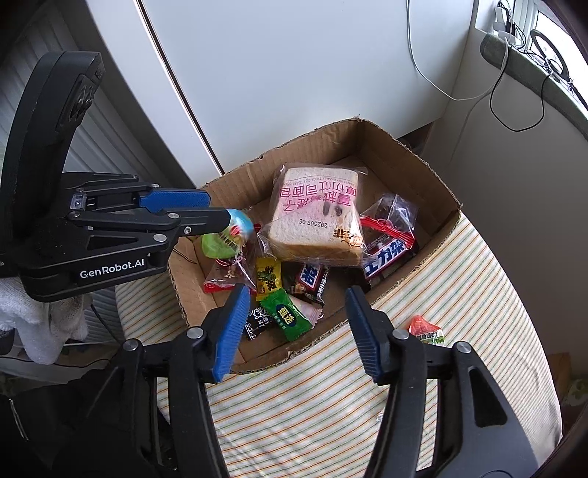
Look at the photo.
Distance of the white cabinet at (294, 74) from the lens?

22.3 cm.

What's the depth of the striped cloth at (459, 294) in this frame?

19.5 cm.

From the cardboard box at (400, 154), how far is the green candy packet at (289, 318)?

20.4 cm.

